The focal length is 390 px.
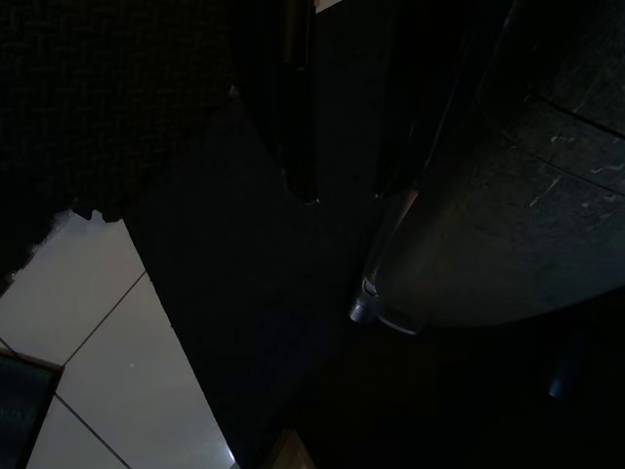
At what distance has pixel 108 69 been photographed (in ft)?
1.63

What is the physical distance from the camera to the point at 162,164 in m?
0.64

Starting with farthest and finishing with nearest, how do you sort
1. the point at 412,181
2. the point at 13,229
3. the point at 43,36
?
the point at 13,229, the point at 43,36, the point at 412,181

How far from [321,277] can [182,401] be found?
0.902ft

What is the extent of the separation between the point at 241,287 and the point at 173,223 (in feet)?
0.52

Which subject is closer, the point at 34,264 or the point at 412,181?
the point at 412,181

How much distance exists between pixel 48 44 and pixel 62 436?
536 mm

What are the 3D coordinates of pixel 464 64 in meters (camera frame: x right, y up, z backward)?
(0.025, 0.031, -0.065)

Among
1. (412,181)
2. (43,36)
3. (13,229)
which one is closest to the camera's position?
(412,181)

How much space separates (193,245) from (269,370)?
0.23 meters

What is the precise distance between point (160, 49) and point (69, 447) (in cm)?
58.7

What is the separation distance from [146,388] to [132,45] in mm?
481

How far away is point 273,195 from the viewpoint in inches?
24.89

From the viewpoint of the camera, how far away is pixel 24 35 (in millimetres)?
432

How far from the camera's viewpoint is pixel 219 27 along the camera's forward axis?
0.57m

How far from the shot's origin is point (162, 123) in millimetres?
596

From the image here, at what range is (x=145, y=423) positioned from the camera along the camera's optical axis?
56.3 cm

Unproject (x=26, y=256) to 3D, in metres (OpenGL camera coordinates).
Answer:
(-0.469, -0.019, -0.622)

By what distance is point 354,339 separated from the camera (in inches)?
22.36

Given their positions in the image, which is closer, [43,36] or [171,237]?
[43,36]

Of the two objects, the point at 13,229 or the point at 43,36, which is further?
the point at 13,229

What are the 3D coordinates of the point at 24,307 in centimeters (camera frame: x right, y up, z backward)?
(-46.5, -10.0, -61.3)

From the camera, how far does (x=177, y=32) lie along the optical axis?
0.53m
